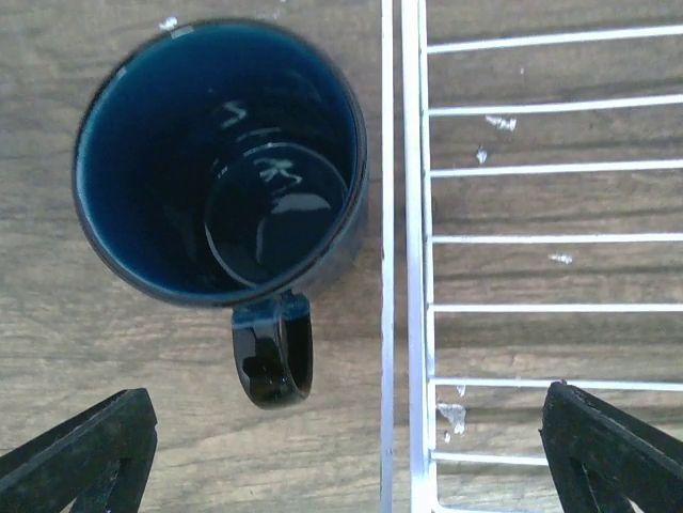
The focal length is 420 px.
Operator: How far would my fingertips travel in a straight line to get to the dark blue mug located at x=221, y=155? I need it in meters. Use a full sentence.
Robot: Right now, the dark blue mug located at x=221, y=155 is 0.14 m from the gripper tips.
